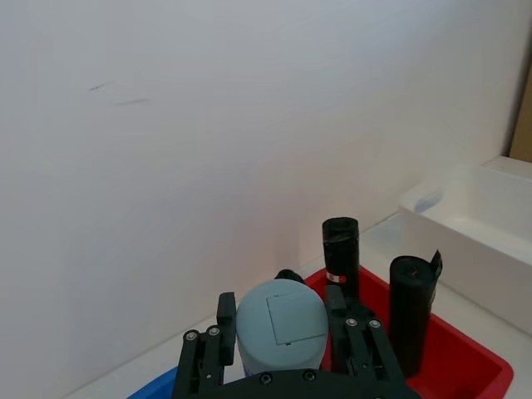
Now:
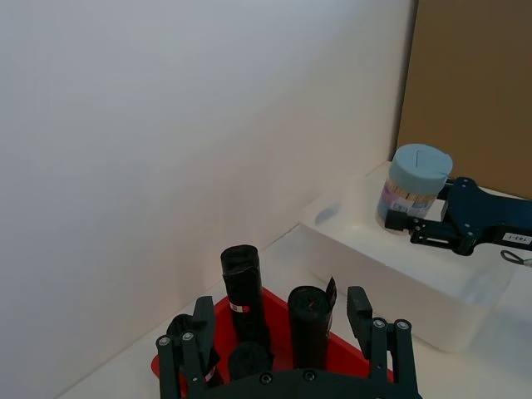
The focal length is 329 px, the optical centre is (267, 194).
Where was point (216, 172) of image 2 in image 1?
[318, 151]
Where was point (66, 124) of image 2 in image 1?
[197, 97]
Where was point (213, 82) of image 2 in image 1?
[321, 63]
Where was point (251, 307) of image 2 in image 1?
[347, 277]
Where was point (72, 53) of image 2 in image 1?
[207, 36]
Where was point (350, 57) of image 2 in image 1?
[463, 38]
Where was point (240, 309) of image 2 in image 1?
[337, 279]
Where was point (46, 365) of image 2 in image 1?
[166, 306]
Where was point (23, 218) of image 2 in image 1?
[160, 175]
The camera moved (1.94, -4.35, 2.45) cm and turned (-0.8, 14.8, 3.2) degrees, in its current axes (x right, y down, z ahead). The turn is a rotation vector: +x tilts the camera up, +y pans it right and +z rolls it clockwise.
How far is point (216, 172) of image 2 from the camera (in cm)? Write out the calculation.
Match in image 1: (318, 151)
Lens distortion: small
Corrected for the turn = (318, 151) rotated by (0.8, -14.8, -3.2) degrees = (230, 146)
Shift in y = 146 - 172 = -26 px
Pixels from centre = 146 - 194 = -48 px
Depth = (focal length * move down - pixels from centre * move ahead) / shift = (329 * (-4.35) - (-48) * 2.45) / (-26) = (-1431.15 - (-117.6)) / (-26) = -1313.55 / (-26) = 50.5 cm
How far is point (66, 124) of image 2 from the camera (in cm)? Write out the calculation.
Match in image 1: (197, 97)
Lens distortion: small
Corrected for the turn = (197, 97) rotated by (0.8, -14.8, -3.2) degrees = (94, 89)
Shift in y = 89 - 124 = -35 px
Pixels from centre = 89 - 194 = -105 px
Depth = (focal length * move down - pixels from centre * move ahead) / shift = (329 * (-4.35) - (-105) * 2.45) / (-35) = (-1431.15 - (-257.25)) / (-35) = -1173.9 / (-35) = 33.5 cm
